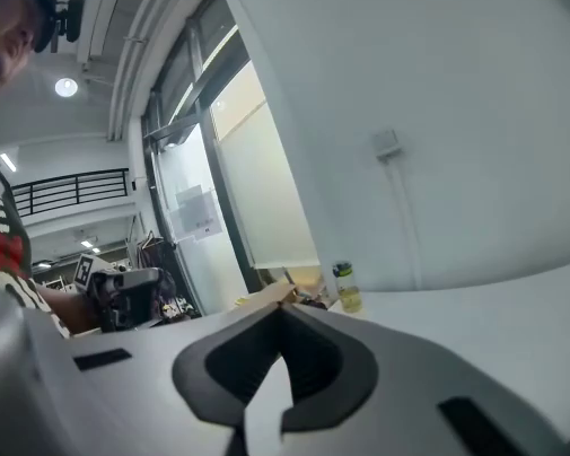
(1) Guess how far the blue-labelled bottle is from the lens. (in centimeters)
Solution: no blue-labelled bottle in view
